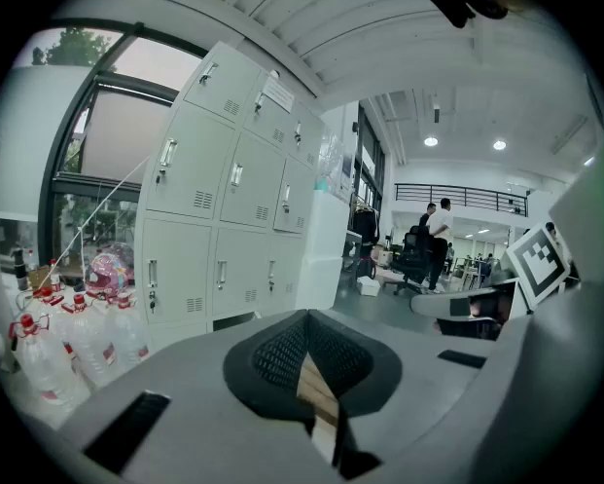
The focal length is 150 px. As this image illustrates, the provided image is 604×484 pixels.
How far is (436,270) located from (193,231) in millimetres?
3540

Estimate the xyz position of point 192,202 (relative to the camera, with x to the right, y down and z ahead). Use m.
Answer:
(-0.490, -0.175, 0.555)

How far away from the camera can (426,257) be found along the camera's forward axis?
2.11 meters

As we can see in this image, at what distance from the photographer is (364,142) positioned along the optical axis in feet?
12.02

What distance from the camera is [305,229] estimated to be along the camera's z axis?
1149mm

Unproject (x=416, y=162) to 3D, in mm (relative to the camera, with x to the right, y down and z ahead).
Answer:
(4979, -3466, 4888)

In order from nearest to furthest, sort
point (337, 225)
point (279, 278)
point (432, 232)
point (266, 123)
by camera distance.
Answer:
point (266, 123)
point (279, 278)
point (337, 225)
point (432, 232)

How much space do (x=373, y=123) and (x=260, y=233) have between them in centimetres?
549.7

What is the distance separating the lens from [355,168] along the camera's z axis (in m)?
3.39

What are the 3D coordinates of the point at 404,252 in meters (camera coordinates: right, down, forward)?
(1.989, 0.217, 2.510)

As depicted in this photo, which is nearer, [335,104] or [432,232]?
[335,104]

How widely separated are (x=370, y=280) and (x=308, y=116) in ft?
7.35

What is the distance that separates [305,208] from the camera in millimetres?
1112

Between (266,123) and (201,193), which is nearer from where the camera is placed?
(201,193)

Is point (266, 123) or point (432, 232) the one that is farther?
point (432, 232)

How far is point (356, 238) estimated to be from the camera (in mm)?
2068

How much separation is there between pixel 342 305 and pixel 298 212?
4.010ft

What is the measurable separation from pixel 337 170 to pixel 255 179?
3.453 feet

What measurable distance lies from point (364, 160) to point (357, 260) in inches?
126.59

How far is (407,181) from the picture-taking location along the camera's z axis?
5.19 m

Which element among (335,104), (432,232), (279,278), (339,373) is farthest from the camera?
(432,232)

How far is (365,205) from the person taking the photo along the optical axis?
118.80 inches

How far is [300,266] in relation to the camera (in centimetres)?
115.9
